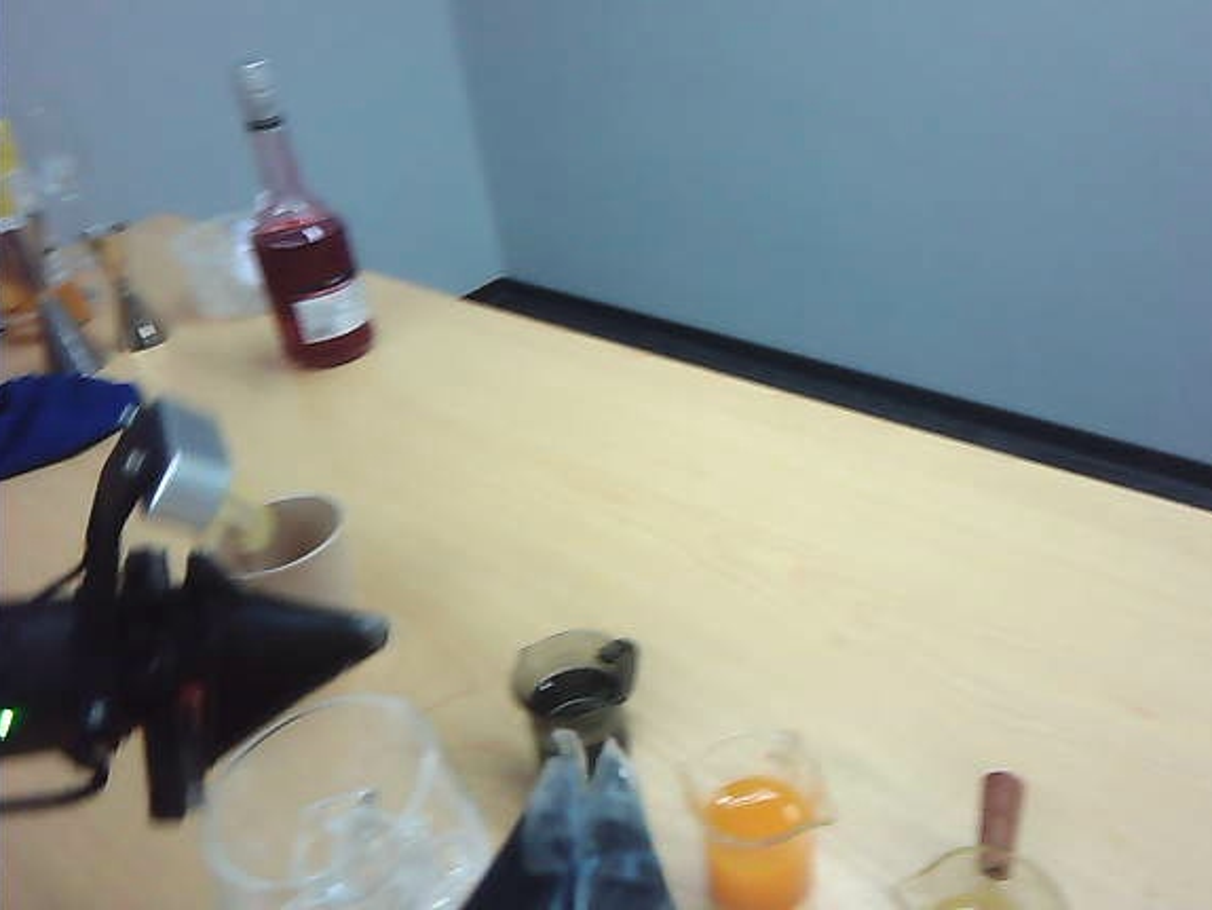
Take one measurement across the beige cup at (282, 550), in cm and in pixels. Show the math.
Real span ≈ 7.5 cm
Opposite edges: (218, 550), (347, 550)
Span in the image = 347 - 218 = 129 px
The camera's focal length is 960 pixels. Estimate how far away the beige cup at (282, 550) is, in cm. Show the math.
Depth = focal length · real span / span in the image = 960 · 7.5 / 129 = 55.8 cm
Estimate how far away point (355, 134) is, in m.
2.46
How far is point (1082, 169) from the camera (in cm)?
167.4
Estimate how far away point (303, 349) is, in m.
0.94
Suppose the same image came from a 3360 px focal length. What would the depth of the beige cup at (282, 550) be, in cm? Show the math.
Depth = focal length · real span / span in the image = 3360 · 7.5 / 129 = 195.3 cm
